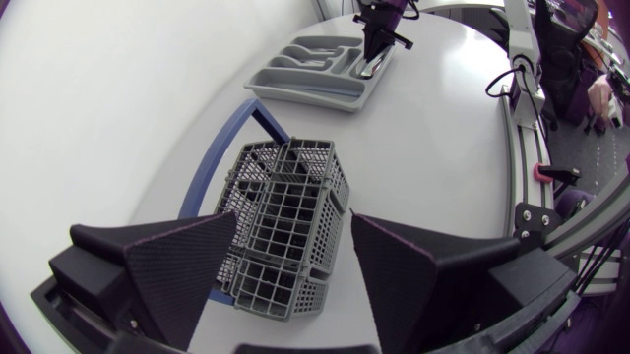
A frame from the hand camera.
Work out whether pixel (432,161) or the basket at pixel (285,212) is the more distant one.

pixel (432,161)

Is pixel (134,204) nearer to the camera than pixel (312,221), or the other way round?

pixel (312,221)

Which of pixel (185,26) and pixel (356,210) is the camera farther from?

pixel (185,26)

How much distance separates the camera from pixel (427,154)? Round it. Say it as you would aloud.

thirty-five centimetres

